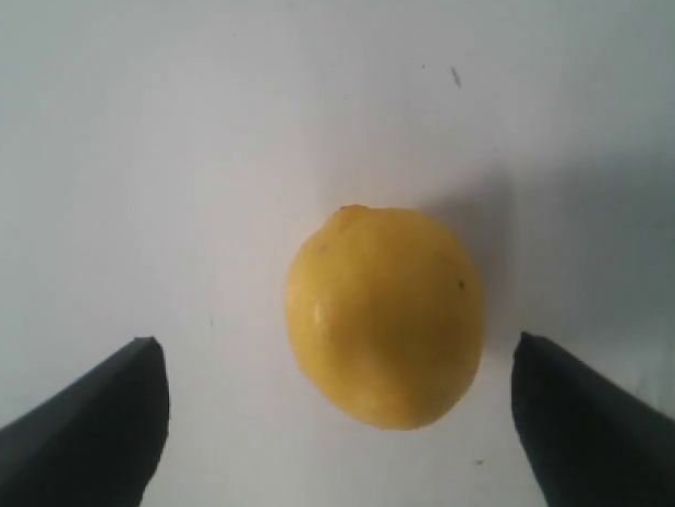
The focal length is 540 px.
Operator: Tell me how far into the scene pixel (278, 434) sits, measured from the camera.
Robot: 0.210 m
Operator: Tell me how far into the scene the fruit @ (386, 317) sits, measured from the camera.
Robot: 0.135 m
Operator: Tell me how far into the scene pixel (324, 141) sits, measured from the camera.
Robot: 0.180 m
Operator: Tell me how far into the scene pixel (654, 113) sits, measured from the camera.
Robot: 0.166 m
